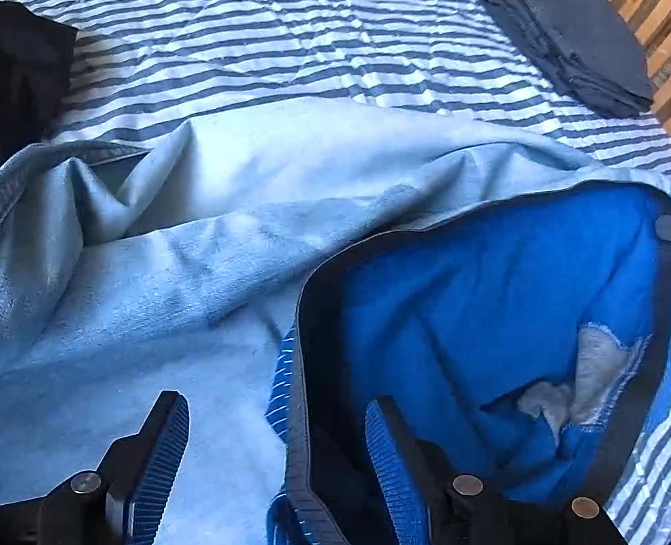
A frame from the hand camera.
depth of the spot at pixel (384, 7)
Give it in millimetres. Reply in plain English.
Looks like 384 mm.
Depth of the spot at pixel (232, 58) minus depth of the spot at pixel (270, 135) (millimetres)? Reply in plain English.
by 76 mm
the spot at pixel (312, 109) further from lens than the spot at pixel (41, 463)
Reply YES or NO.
YES
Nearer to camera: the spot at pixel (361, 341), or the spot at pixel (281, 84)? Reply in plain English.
The spot at pixel (361, 341) is nearer.
